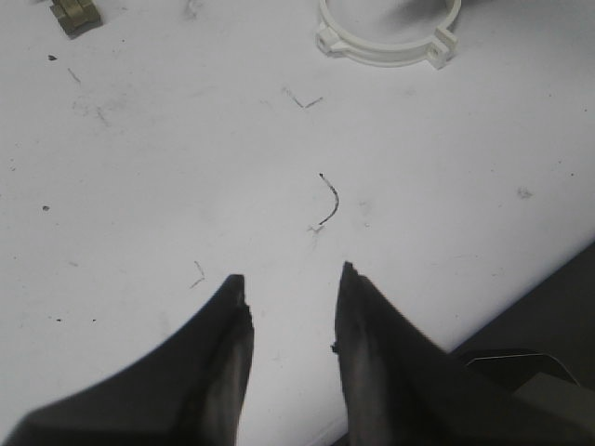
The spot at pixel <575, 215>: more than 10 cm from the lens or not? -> yes
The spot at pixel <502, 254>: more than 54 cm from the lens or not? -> no
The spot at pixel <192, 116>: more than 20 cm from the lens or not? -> yes
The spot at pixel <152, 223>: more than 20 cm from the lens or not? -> yes
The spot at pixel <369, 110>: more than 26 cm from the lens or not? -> yes
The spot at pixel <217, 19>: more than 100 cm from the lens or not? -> no
